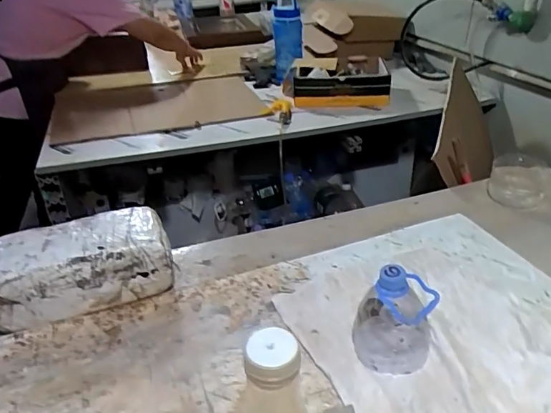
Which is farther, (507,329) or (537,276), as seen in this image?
(537,276)

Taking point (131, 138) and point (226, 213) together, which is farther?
point (226, 213)

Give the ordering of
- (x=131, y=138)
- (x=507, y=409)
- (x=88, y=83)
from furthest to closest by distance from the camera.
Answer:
(x=88, y=83), (x=131, y=138), (x=507, y=409)

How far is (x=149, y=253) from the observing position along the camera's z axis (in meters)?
0.716

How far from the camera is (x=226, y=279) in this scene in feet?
2.566

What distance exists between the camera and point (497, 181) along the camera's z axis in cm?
97.7

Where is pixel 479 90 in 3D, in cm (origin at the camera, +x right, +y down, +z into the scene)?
(68.8, -39.1, 158.2)

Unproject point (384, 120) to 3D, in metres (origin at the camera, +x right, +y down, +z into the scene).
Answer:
(0.358, -0.282, 1.554)

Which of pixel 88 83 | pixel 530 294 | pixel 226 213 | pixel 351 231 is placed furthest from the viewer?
pixel 88 83

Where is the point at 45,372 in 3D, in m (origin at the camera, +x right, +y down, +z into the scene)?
(-0.294, 0.213, 0.630)

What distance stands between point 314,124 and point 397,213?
0.630 m

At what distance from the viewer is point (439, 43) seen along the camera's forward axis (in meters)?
1.875

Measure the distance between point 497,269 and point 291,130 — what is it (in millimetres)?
851

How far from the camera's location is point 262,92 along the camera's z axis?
77.21 inches

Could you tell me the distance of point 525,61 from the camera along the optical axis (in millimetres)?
1378

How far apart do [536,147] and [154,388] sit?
1.365 metres

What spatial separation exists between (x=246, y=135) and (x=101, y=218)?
0.810 meters

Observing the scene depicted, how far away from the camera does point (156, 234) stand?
73.5 centimetres

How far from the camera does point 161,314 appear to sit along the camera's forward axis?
2.362ft

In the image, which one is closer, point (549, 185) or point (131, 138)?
point (549, 185)

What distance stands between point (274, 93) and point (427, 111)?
0.625 m

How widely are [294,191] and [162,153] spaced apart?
20.21 inches

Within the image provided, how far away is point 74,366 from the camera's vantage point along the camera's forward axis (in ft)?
2.091
